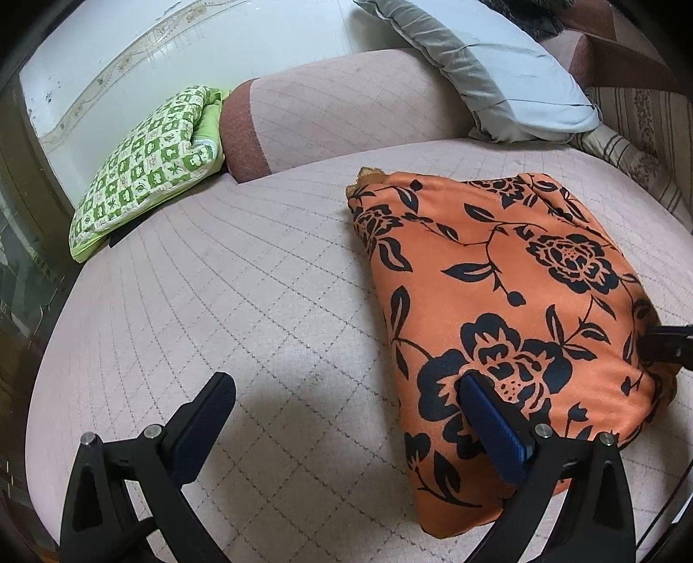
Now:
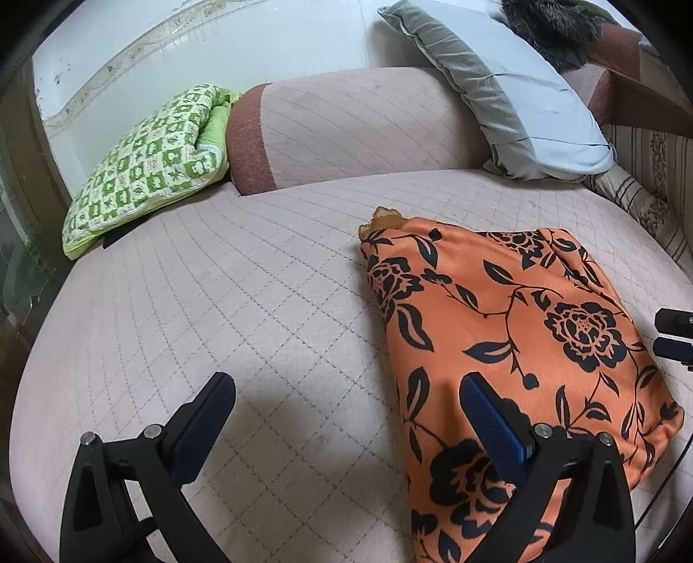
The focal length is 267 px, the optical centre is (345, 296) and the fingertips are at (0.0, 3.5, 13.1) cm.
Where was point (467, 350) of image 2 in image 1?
[446, 270]
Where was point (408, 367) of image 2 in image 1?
[390, 288]
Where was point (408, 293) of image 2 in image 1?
[388, 229]
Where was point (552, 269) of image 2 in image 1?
[534, 207]
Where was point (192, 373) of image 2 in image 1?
[197, 334]
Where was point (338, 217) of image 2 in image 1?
[328, 188]
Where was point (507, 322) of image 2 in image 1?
[488, 249]
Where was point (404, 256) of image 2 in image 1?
[386, 203]
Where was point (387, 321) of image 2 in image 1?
[371, 257]
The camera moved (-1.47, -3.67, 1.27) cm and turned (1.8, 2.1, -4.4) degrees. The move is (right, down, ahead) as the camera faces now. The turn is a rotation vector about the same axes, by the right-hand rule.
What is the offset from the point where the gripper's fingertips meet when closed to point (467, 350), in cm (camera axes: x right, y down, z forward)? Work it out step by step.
Same point in image 1: (446, 270)
Lens distortion: too large to triangulate
Estimated depth ≈ 13.7 cm
Right of the camera ≈ 6.9 cm
Down from the camera ≈ 3.0 cm
From the fingertips = (right, down, depth) − fingertips = (6.9, 3.0, 13.7) − (0.0, 3.5, 13.1) = (6.9, -0.5, 0.6) cm
Between the fingers? no
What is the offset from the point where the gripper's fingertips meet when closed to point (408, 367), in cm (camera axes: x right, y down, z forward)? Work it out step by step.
Same point in image 1: (390, 288)
Lens distortion: small
Corrected for the turn = (390, 288) rotated by (-1.8, -2.1, 4.4) degrees = (380, 299)
Disparity in y = 299 − 367 = -68 px
Pixels from centre = 299 − 296 = 3 px
Depth = (focal length × move down − pixels from centre × move ahead) / disparity = (267 × (-3.67) − 3 × 1.27) / (-68) = (-979.89 − 3.81) / (-68) = -983.7 / (-68) = 14.5 cm
Right of the camera ≈ 3.6 cm
Down from the camera ≈ 4.0 cm
From the fingertips = (right, down, depth) − fingertips = (3.6, 4.0, 14.5) − (0.0, 3.5, 13.1) = (3.6, 0.5, 1.4) cm
Between the fingers? maybe
